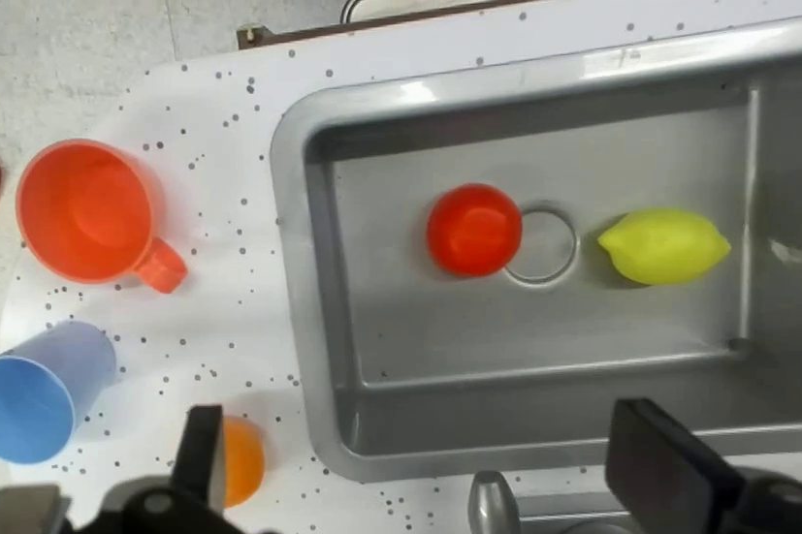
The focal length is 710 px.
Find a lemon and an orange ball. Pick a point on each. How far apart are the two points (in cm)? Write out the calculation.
Lemon: at (664, 246), depth ~ 32.6 cm
Orange ball: at (244, 462), depth ~ 32.7 cm
Difference across the image ~ 21.6 cm
Depth difference = 32.7 - 32.6 = 0.1 cm
Total distance = sqrt(difference across the image**2 + depth difference**2) = sqrt(21.6**2 + 0.1**2) = 21.6 cm
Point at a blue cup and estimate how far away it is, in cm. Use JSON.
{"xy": [80, 356], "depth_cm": 31.4}
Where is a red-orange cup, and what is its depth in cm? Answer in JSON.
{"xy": [81, 212], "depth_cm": 32.6}
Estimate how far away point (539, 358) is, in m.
0.380
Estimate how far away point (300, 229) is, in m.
0.317
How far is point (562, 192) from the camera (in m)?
0.357
